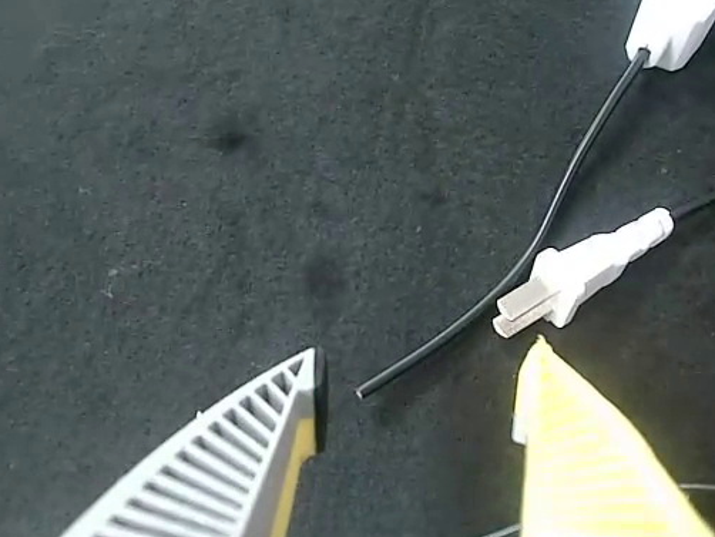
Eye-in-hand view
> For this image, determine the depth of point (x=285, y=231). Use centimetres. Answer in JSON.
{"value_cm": 19.9}
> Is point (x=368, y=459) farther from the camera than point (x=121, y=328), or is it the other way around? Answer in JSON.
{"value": "point (x=121, y=328)"}
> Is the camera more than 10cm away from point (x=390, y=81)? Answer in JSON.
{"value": true}
